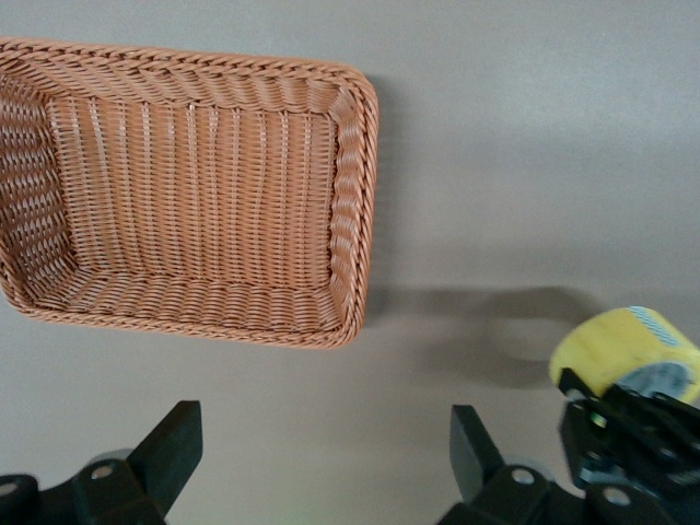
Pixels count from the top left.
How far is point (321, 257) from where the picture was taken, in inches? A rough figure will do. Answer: about 17 in
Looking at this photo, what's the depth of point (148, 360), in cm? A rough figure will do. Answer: about 49 cm
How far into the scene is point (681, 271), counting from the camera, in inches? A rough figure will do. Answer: about 17 in
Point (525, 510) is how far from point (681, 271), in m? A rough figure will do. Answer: about 0.45 m
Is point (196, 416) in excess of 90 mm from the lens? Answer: yes
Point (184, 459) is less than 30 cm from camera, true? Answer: yes
